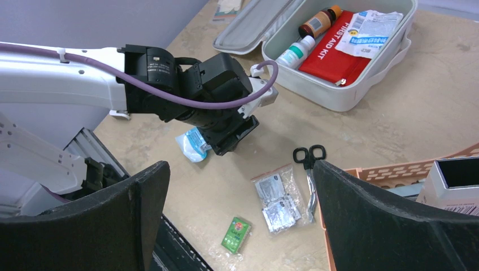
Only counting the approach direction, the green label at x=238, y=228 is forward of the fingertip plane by 7.4cm.
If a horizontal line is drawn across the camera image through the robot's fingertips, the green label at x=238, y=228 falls below it.
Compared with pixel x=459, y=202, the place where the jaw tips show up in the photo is higher.
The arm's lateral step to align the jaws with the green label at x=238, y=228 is 0.9cm to the left.
